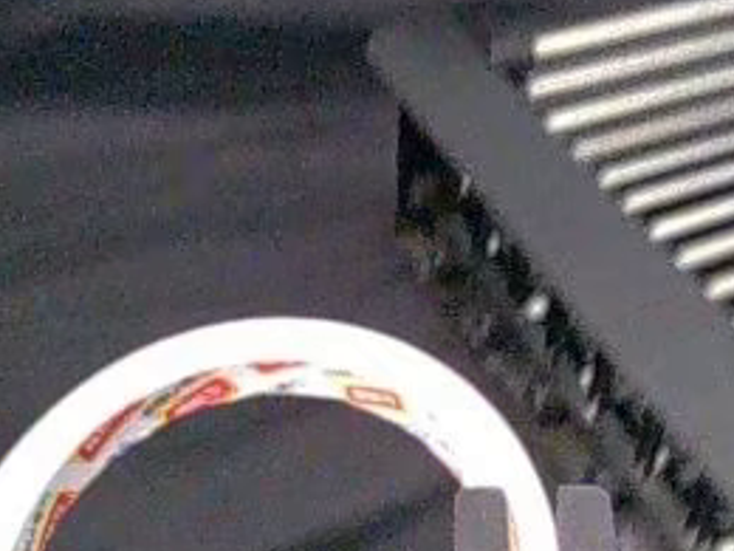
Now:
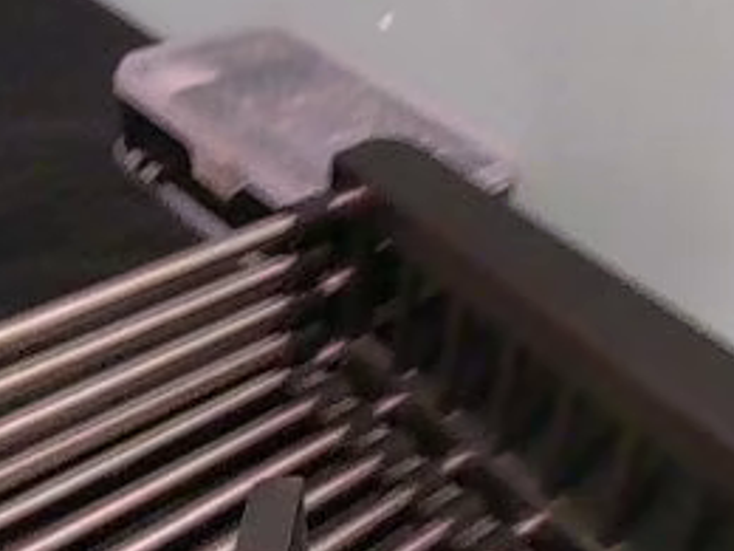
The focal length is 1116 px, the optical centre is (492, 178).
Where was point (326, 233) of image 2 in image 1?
out of view
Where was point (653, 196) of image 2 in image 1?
out of view
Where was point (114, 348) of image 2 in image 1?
out of view
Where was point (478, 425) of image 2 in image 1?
out of view
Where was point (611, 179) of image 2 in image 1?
out of view
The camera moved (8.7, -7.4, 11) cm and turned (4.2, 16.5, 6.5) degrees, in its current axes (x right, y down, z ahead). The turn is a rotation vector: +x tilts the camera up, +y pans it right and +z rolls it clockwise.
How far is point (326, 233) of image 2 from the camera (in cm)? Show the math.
Same point in image 1: out of view, so can't triangulate
Depth by eye ~ 35.5 cm
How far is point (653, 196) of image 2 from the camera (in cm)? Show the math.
Same point in image 1: out of view, so can't triangulate
Depth by eye ~ 40.9 cm
